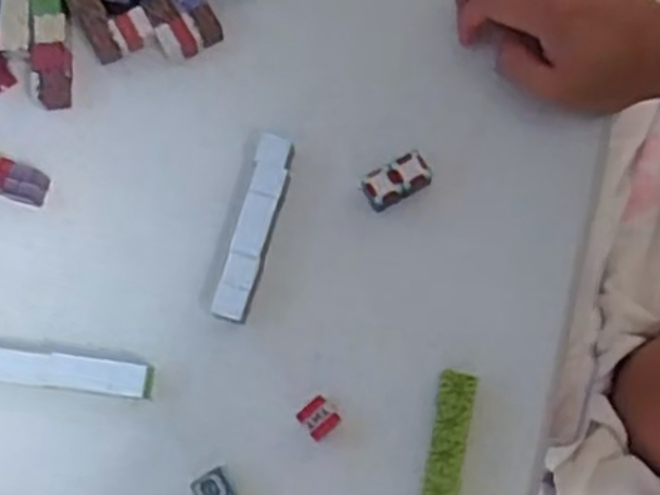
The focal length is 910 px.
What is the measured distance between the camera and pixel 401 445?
56.3 centimetres

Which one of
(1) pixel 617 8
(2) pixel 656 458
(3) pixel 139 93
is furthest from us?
(2) pixel 656 458

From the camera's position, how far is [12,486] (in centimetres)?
56.6

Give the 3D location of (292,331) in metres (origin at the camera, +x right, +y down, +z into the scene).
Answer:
(-0.023, 0.053, 0.568)

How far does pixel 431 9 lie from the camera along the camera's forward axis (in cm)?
63.5

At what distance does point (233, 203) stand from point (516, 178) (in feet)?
0.61

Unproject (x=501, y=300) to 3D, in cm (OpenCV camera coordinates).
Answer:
(10.8, 3.3, 57.0)

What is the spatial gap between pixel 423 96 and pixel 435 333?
16.5 cm

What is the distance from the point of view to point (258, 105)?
60.8cm

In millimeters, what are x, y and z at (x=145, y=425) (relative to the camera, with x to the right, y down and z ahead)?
(-116, 111, 568)

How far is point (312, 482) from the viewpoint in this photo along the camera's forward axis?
56.0 centimetres

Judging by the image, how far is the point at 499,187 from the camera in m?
0.59

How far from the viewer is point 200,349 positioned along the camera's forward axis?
57.6 centimetres

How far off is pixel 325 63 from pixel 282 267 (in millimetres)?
151

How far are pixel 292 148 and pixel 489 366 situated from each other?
187 mm

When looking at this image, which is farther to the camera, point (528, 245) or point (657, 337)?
point (657, 337)

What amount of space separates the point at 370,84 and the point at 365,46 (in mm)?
28

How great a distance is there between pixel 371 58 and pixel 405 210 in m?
0.11

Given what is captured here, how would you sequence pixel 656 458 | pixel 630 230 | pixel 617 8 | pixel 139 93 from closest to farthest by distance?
pixel 617 8 < pixel 139 93 < pixel 656 458 < pixel 630 230

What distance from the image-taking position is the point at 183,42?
2.006 feet

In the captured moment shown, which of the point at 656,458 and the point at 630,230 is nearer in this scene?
the point at 656,458

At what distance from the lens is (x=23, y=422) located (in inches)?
22.31

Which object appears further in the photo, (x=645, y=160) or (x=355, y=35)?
(x=645, y=160)
